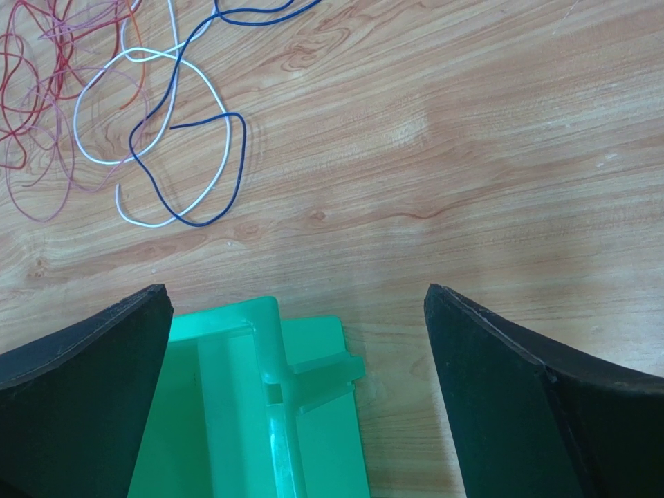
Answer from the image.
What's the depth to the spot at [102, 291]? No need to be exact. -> 327 mm
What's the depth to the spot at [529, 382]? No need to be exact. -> 84 mm
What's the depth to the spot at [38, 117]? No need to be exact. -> 393 mm
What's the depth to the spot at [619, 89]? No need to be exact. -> 192 mm
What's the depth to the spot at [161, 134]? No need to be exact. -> 314 mm
